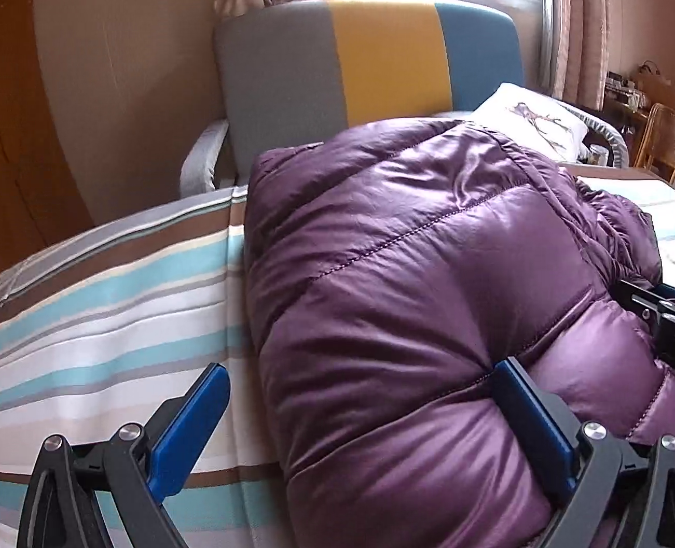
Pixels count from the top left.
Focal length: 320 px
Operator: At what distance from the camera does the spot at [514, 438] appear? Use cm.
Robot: 8 cm
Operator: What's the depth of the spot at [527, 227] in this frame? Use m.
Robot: 0.14 m
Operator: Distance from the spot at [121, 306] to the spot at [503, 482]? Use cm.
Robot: 30 cm
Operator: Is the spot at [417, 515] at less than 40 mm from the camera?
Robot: no
